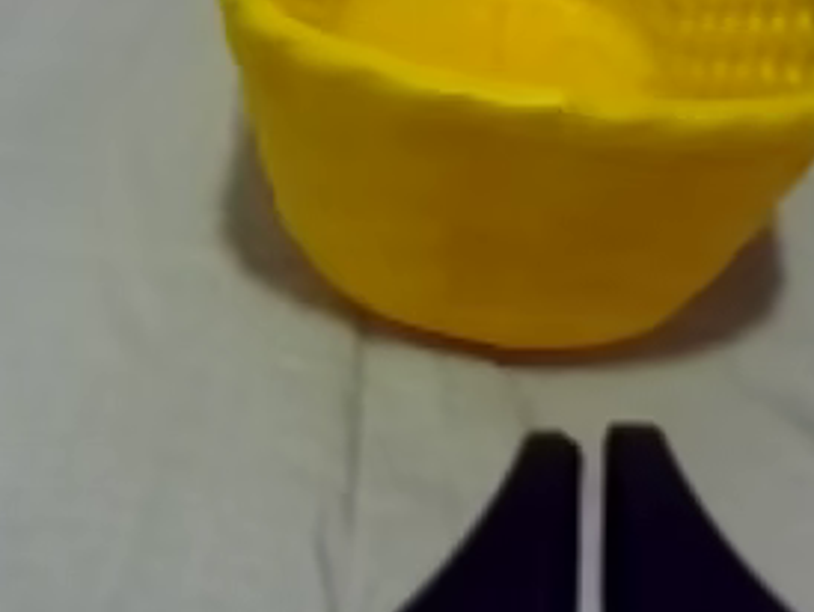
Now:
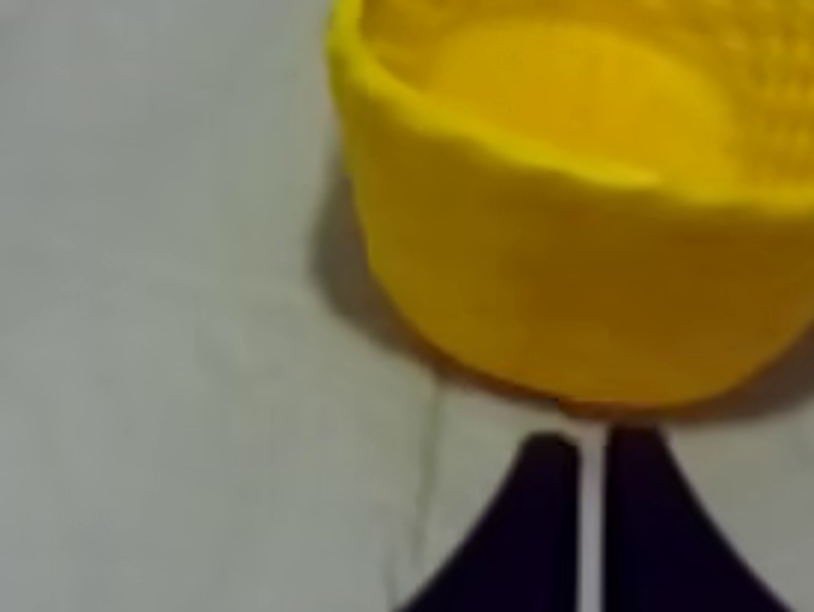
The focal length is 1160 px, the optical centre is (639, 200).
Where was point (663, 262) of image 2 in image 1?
[577, 188]
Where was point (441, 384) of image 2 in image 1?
[362, 340]
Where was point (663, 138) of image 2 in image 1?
[579, 80]
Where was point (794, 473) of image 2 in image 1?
[734, 409]
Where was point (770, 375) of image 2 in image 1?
[703, 311]
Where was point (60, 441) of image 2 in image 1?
out of view
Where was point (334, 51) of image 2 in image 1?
out of view
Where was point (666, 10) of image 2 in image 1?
out of view
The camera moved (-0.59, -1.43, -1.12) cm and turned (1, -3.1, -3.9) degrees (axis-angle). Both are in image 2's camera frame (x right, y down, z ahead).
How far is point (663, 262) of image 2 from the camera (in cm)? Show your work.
In image 1: (577, 188)
Lens distortion: small
Without the rotation = (577, 188) rotated by (-1, 3.1, 3.9) degrees = (640, 206)
Disparity in y = 206 - 262 = -56 px
Pixels from centre = 206 - 200 = 6 px
Depth = (focal length * move down - pixels from centre * move ahead) / disparity = (1160 * (-1.43) - 6 * (-1.12)) / (-56) = (-1658.8 - (-6.72)) / (-56) = -1652.08 / (-56) = 29.5 cm
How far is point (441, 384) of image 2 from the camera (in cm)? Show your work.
In image 1: (362, 340)
Lens distortion: small
Without the rotation = (362, 340) rotated by (-1, 3.1, 3.9) degrees = (418, 342)
Disparity in y = 342 - 384 = -42 px
Pixels from centre = 342 - 200 = 142 px
Depth = (focal length * move down - pixels from centre * move ahead) / disparity = (1160 * (-1.43) - 142 * (-1.12)) / (-42) = (-1658.8 - (-159.04)) / (-42) = -1499.76 / (-42) = 35.7 cm
